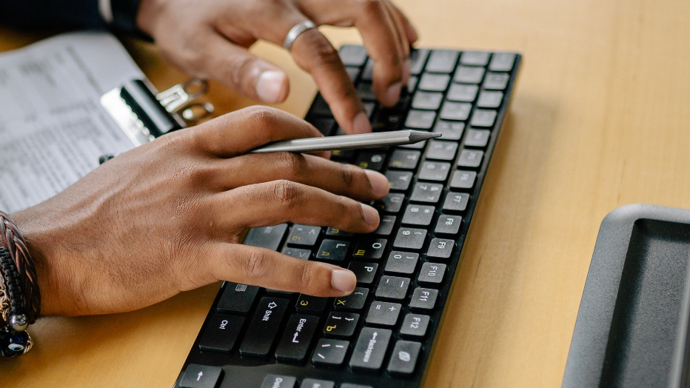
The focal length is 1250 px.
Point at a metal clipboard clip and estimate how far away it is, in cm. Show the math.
Location: (155, 107)
Opposite edges: (105, 110), (210, 104)
Span in pixels = sqrt((210 - 105)**2 + (110 - 104)**2) = 105 px
Real span ~ 6.4 cm
Depth = focal length * real span / span in pixels = 1250 * 6.4 / 105 = 76.2 cm
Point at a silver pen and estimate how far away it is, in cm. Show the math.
Location: (345, 141)
Opposite edges: (247, 152), (440, 135)
Span in pixels = sqrt((440 - 247)**2 + (152 - 135)**2) = 194 px
Real span ~ 10.4 cm
Depth = focal length * real span / span in pixels = 1250 * 10.4 / 194 = 67.0 cm
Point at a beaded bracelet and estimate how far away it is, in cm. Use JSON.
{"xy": [0, 294], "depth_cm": 63.2}
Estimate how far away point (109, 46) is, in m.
0.847
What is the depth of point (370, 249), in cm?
63.5
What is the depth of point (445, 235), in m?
0.638
